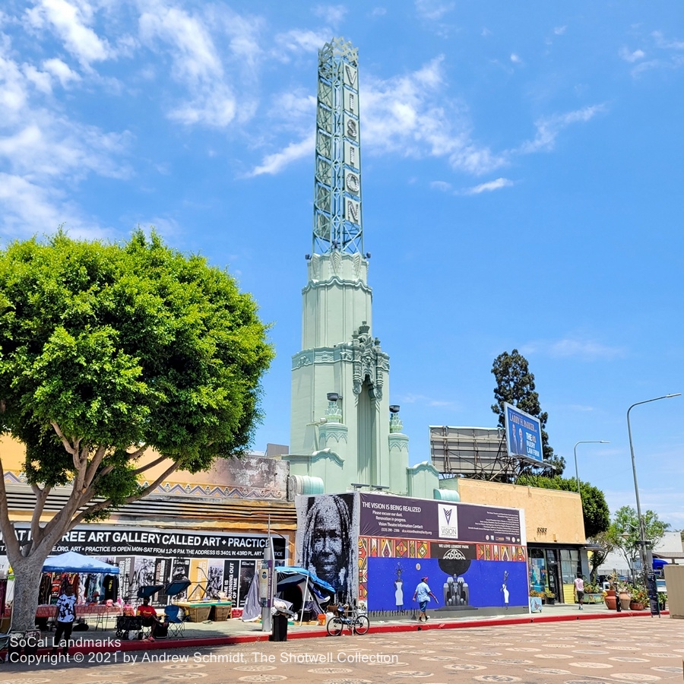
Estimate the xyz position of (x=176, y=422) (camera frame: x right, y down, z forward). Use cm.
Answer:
(-399, 194, 1647)

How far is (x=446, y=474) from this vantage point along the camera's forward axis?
52.4 m

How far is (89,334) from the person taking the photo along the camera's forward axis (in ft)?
49.0

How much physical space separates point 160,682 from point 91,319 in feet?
25.3

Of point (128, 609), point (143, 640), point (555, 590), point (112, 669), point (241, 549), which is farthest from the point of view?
point (555, 590)

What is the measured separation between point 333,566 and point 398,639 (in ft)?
20.1

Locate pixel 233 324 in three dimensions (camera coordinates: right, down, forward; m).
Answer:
(-2.97, -0.47, 18.69)

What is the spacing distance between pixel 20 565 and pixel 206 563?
10675mm

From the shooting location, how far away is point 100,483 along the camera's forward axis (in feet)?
62.1

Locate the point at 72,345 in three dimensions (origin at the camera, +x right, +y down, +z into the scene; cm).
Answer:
(-576, 7, 1459)

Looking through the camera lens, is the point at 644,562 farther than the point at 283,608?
Yes

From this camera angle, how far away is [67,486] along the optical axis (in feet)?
85.0

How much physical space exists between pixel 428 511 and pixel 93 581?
13728 mm

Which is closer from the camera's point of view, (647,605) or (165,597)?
(165,597)

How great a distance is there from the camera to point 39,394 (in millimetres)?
14438

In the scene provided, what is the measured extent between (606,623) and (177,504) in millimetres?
18207

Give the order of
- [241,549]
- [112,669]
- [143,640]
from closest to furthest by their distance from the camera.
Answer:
[112,669]
[143,640]
[241,549]

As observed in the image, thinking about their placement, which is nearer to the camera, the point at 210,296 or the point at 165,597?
the point at 210,296

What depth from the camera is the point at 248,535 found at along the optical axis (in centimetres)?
2634

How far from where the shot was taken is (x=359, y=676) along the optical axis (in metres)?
12.5

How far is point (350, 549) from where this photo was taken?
2577 cm

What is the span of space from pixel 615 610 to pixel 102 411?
3027cm

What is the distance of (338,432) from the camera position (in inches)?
1367
